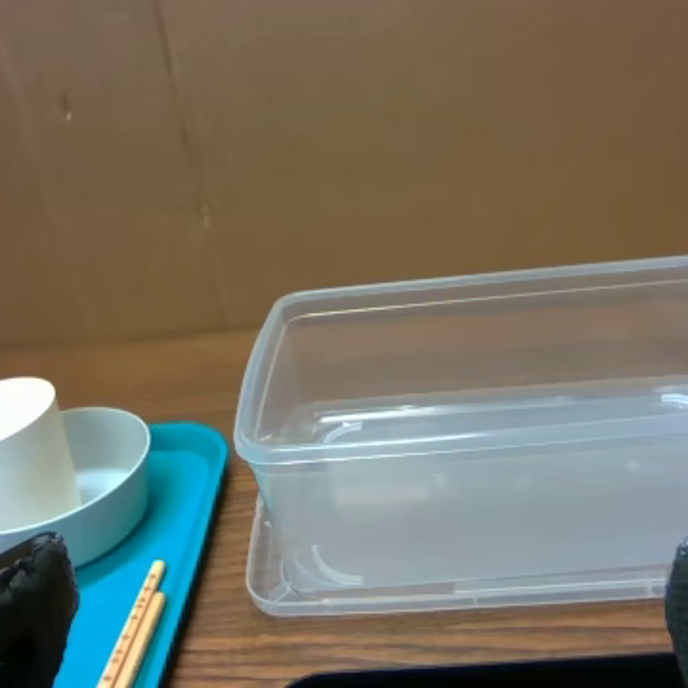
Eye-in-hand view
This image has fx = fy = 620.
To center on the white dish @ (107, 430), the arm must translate left.
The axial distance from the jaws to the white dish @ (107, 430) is 0.28 meters.
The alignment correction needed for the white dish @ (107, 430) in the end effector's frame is 0.18 meters left and 0.16 meters down.
